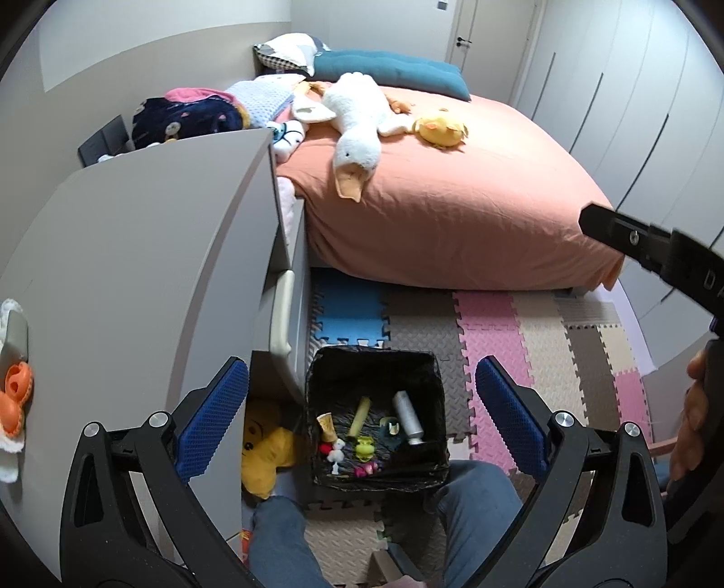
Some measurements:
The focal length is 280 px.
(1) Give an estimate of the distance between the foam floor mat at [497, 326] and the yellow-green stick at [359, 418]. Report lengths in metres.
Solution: They're about 0.664 m apart.
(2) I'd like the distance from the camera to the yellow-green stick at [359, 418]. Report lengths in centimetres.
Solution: Somewhere near 78.2 cm.
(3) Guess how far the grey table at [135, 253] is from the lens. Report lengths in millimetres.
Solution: I'd say 191 mm.
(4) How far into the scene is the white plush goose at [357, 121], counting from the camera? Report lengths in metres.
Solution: The camera is 0.808 m from the white plush goose at [357, 121].
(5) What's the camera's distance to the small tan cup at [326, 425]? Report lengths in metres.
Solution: 0.718 m from the camera.
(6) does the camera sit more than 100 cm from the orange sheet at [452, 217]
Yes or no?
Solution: no
